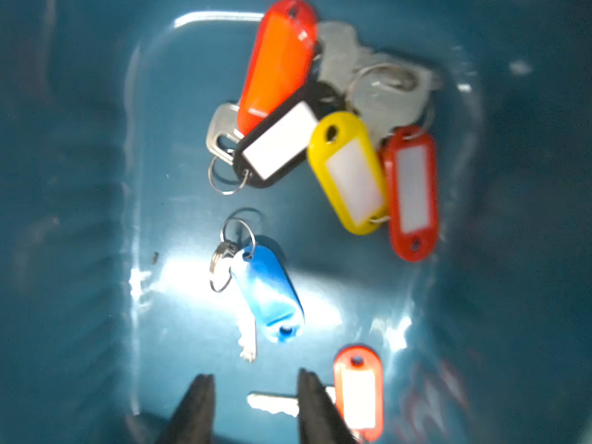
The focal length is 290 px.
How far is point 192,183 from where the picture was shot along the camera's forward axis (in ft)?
0.398

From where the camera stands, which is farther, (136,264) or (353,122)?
(136,264)

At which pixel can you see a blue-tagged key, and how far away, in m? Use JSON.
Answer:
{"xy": [266, 293], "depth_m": 0.129}

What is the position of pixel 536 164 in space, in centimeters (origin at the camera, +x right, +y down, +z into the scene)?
(7.3, -1.6, 10.1)

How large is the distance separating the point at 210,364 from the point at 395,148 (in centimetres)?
12.7

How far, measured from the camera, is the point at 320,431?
0.069 m

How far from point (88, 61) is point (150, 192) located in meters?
0.051

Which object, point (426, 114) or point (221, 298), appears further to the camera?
point (221, 298)

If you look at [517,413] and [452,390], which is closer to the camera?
[517,413]

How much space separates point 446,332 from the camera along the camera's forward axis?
0.410 feet

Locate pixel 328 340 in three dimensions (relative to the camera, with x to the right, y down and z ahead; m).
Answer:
(0.014, 0.052, 0.137)

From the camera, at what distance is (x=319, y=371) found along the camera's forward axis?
5.59 inches

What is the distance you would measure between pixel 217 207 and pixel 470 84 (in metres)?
0.104

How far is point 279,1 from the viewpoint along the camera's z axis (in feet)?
0.344

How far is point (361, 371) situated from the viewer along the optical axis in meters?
0.138

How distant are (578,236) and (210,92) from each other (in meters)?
0.122

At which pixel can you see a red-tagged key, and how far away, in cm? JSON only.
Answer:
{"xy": [358, 393], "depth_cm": 14.0}

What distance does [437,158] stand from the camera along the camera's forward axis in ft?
0.384

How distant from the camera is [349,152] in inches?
4.19
